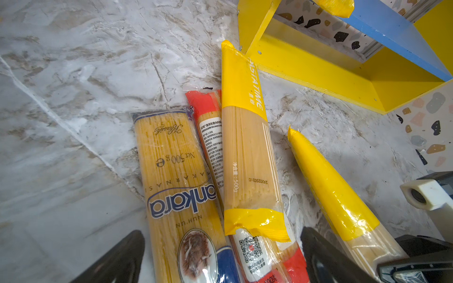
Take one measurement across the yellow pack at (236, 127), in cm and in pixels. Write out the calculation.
Real span ≈ 29.3 cm
Endpoints: (221, 46), (257, 235)
Span in pixels = √((257 − 221)² + (235 − 46)²) = 192 px
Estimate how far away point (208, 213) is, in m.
0.18
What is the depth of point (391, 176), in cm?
39.7
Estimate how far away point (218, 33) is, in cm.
35.2
